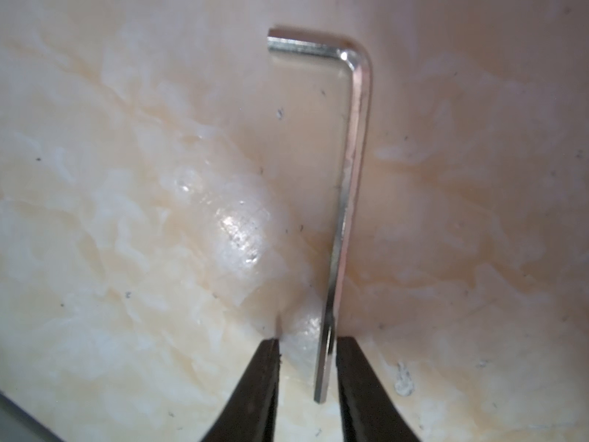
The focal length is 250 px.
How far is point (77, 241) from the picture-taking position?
0.320ft

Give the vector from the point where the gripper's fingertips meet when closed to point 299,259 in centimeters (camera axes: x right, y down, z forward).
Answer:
(-0.2, -3.6, -0.3)

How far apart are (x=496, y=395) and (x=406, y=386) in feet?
0.122

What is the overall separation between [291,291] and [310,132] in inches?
2.15

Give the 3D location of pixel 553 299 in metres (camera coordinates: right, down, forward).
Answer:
(0.096, 0.027, 0.088)

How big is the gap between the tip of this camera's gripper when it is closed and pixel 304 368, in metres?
0.012

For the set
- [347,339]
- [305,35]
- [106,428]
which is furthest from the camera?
[106,428]

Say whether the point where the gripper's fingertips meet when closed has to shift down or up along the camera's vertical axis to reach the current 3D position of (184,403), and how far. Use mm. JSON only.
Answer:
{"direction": "down", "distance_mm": 28}

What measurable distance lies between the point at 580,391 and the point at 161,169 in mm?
183

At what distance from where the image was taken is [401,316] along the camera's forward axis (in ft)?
0.311

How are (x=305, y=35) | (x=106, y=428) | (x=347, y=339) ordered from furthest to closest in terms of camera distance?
(x=106, y=428) → (x=347, y=339) → (x=305, y=35)

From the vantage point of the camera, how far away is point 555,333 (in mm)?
92

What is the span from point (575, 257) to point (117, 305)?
17.3 cm

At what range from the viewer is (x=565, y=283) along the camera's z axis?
0.283ft

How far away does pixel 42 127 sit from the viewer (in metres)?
0.087

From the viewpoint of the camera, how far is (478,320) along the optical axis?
93mm

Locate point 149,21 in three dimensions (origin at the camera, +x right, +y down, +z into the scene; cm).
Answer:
(-4.4, -5.6, 7.6)

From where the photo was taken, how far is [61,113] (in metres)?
0.085

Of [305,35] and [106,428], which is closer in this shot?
[305,35]

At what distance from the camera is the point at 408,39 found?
7.1 cm

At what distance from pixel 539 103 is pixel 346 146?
59 millimetres

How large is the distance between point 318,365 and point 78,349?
0.104m

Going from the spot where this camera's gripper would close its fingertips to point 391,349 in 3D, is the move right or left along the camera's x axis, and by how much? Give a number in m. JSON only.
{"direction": "right", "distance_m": 0.035}

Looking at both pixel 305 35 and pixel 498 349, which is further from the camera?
pixel 498 349

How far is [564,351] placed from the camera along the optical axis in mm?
93

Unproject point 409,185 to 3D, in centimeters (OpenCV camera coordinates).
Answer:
(3.9, -1.1, 8.2)

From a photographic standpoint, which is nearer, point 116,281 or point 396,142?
point 396,142
